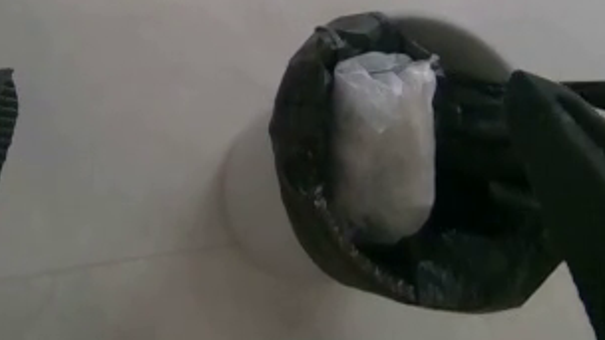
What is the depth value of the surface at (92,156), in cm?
About 67.6 cm from the camera.
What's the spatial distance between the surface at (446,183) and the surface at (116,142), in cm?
34.5 cm or so.
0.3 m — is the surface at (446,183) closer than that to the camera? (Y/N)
N
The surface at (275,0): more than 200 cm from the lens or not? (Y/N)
N
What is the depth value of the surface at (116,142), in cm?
It's about 68.9 cm away.
